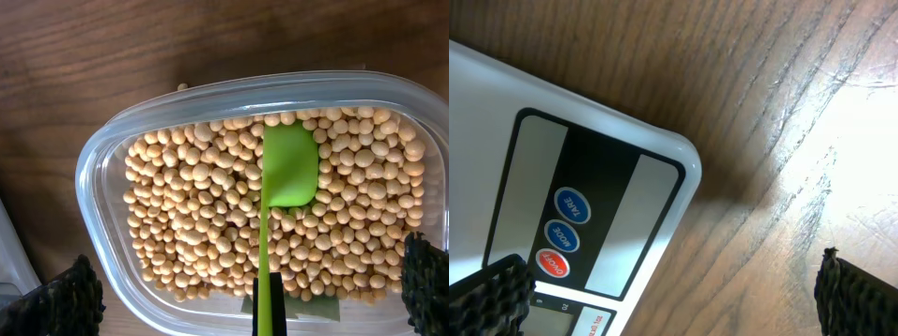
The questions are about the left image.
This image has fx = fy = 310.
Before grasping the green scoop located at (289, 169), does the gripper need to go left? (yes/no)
no

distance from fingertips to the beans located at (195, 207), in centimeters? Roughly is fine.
6 cm

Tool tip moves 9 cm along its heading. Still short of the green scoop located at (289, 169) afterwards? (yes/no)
no

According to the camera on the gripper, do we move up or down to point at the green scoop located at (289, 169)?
up

